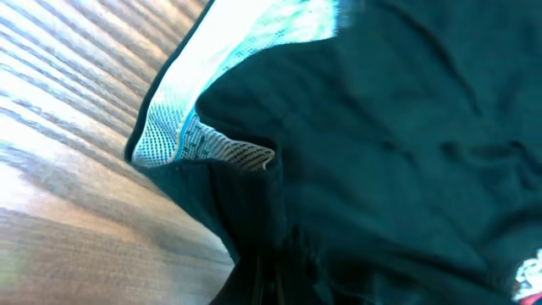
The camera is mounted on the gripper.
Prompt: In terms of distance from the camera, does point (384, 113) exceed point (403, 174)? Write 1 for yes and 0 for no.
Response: 0

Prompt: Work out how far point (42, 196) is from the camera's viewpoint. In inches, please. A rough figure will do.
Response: 5 in

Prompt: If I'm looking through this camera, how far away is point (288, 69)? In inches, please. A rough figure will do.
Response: 6 in

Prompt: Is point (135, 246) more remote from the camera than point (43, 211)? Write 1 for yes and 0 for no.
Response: 1

